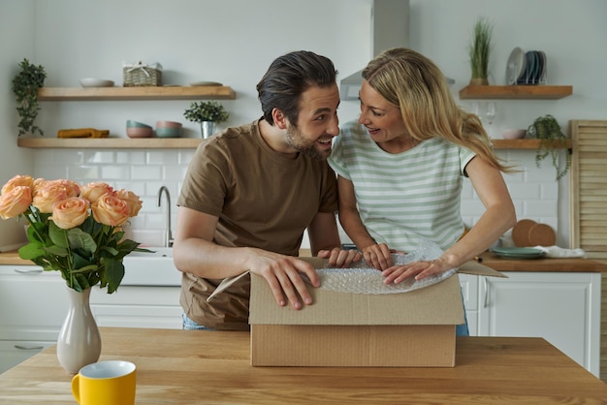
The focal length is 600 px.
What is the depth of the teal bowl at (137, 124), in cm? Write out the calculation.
Edges: (126, 125), (151, 126)
Real span ≈ 15.6 cm
Span in the image = sqrt((151 - 126)^2 + (126 - 125)^2) = 25 px
Distance from the camera = focal length * real span / span in the image = 600 * 15.6 / 25 = 374.4 cm
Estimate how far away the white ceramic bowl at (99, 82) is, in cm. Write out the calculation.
Edges: (80, 82), (114, 82)
Real span ≈ 20.5 cm
Span in the image = 114 - 80 = 34 px
Distance from the camera = focal length * real span / span in the image = 600 * 20.5 / 34 = 361.8 cm
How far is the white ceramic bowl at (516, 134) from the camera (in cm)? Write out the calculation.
Edges: (502, 134), (526, 133)
Real span ≈ 13.8 cm
Span in the image = sqrt((526 - 502)^2 + (134 - 133)^2) = 24 px
Distance from the camera = focal length * real span / span in the image = 600 * 13.8 / 24 = 345.0 cm
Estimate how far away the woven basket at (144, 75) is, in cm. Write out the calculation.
Edges: (122, 75), (162, 75)
Real span ≈ 23.5 cm
Span in the image = 162 - 122 = 40 px
Distance from the camera = focal length * real span / span in the image = 600 * 23.5 / 40 = 352.5 cm
